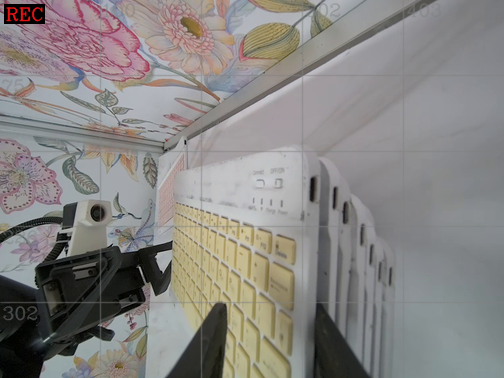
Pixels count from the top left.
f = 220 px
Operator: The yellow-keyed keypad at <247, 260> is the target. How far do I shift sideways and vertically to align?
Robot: 1.0 cm left, 0.7 cm up
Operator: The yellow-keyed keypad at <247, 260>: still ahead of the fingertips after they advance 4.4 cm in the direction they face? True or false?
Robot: false
